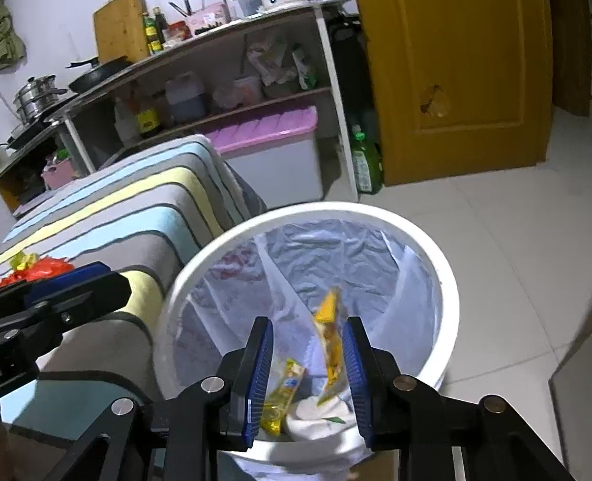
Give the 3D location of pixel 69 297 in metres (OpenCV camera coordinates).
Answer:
(-0.107, 0.026, 0.112)

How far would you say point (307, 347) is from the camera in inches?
15.07

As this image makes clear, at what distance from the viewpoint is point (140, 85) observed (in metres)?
1.110

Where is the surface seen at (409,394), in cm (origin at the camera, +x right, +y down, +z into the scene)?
(3.0, 4.1, 7.0)

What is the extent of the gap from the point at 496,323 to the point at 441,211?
0.476 meters

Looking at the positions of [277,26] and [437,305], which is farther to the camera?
[277,26]

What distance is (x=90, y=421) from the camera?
0.128 meters

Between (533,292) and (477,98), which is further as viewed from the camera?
(477,98)

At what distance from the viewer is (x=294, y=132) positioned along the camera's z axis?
968 mm

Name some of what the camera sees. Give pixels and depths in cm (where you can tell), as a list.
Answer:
- white bin (308, 212): 31.5 cm
- blurred yellow packet (330, 344)
- gold snack packet (285, 392): 30.7 cm

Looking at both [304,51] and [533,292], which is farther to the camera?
[304,51]

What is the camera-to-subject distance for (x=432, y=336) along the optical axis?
0.195m

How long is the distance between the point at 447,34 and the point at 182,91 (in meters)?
1.057

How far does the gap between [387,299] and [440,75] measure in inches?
36.86

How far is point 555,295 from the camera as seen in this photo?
614mm

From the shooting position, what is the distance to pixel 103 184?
1.511 ft

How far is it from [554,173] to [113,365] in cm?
160.8

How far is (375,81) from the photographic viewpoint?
0.891 m
